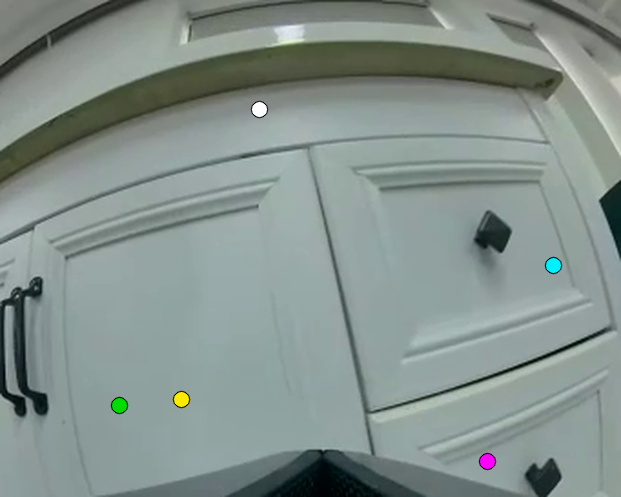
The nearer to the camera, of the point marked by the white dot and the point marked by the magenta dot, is the point marked by the magenta dot.
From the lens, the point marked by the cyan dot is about 21.6cm away.
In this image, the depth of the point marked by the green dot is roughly 16.7cm.
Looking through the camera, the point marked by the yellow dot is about 17.0cm away.
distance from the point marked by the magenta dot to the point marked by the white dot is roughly 36.9cm
